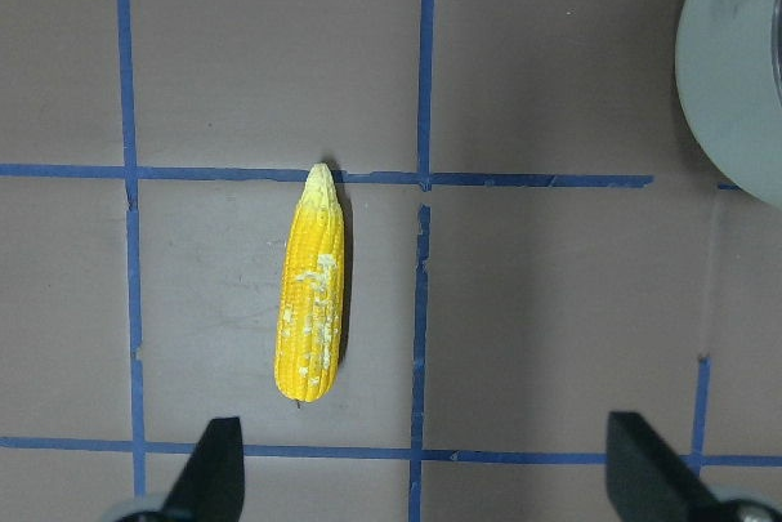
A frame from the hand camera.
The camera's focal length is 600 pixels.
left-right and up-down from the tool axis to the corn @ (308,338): 64 mm to the left, then 69 mm down
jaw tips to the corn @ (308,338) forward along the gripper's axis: 286 mm
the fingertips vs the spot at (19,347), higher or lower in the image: lower
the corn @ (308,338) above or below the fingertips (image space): above
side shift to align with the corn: 64 mm to the left
